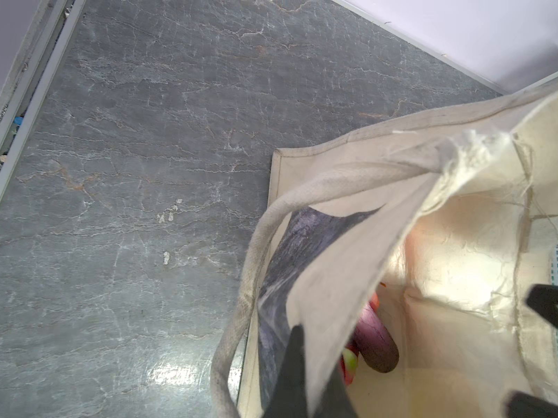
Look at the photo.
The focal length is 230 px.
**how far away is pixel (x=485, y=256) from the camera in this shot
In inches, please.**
9.8in, roughly.

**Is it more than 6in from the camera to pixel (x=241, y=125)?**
Yes

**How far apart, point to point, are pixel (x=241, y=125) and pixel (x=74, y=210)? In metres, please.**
Approximately 0.223m.

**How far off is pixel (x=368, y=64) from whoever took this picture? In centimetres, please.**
Estimated at 42.5cm.

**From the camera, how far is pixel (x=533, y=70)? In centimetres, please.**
Somewhere near 47.9cm.

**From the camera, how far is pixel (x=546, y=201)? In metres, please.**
It's about 0.196m away.

